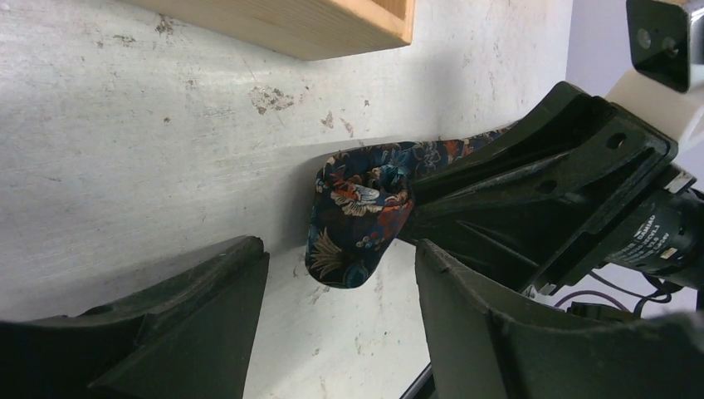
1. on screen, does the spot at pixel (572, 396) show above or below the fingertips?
The spot at pixel (572, 396) appears below the fingertips in the picture.
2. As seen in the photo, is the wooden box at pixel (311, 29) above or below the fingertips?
The wooden box at pixel (311, 29) appears above the fingertips in the photo.
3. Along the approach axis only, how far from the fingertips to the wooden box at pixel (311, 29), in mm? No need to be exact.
39 millimeters.
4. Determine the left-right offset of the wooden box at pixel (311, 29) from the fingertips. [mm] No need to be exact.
Around 8 millimeters left.
